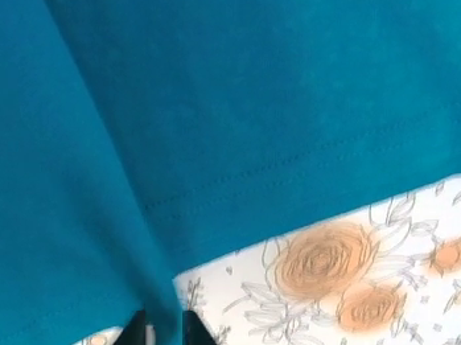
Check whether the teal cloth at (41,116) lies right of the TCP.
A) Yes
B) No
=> B)
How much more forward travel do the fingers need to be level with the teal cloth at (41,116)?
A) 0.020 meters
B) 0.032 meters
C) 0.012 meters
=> B)
